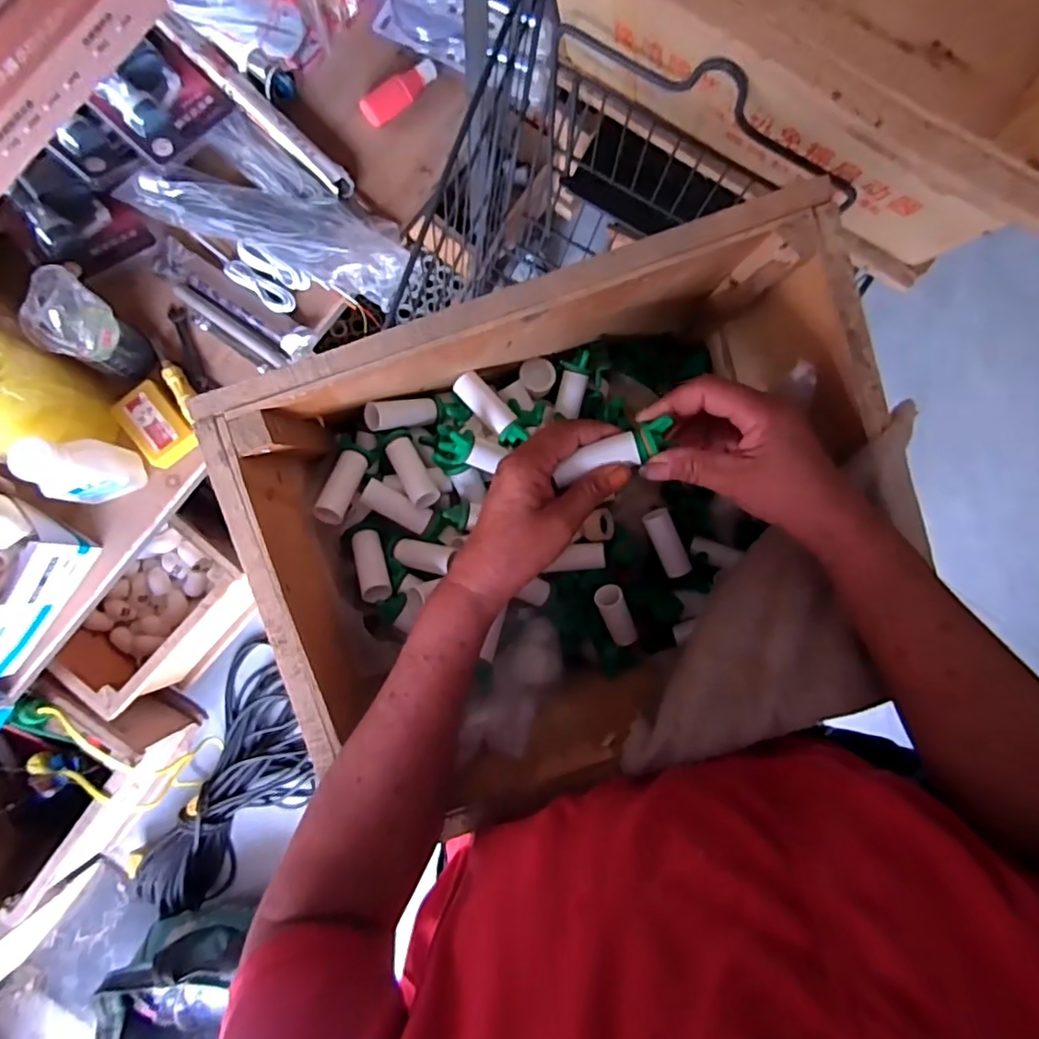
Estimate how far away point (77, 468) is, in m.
0.665
